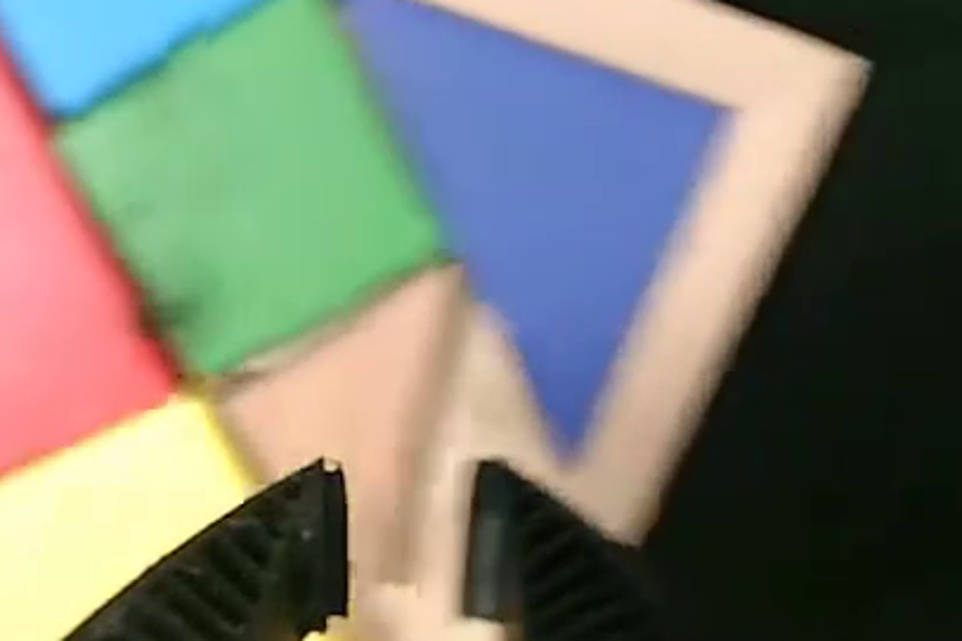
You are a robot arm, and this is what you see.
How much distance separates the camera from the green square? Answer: 13.3 cm
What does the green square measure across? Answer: 3.7 cm
